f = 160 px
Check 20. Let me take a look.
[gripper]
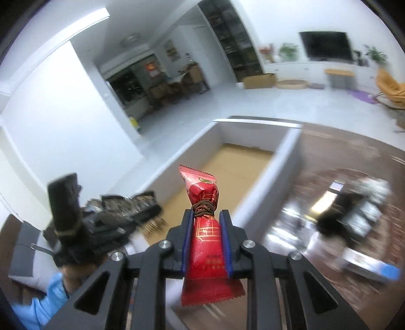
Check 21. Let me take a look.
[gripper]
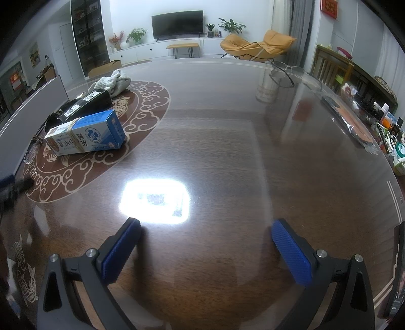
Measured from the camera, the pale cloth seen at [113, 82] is 0.22 metres away.
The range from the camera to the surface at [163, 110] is 0.20 metres.
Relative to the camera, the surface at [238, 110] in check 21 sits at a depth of 0.20 metres.
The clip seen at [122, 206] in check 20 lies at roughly 0.19 metres from the camera.
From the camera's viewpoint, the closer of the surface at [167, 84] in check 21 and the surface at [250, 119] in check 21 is the surface at [250, 119] in check 21.
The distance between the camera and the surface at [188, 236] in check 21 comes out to 0.11 metres.
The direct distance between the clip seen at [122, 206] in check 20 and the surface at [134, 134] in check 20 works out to 3.52 metres.
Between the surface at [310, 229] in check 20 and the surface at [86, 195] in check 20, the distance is 2.39 metres.
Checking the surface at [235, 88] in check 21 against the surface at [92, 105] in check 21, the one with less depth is the surface at [92, 105] in check 21.
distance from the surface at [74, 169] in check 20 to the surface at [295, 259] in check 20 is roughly 2.29 metres
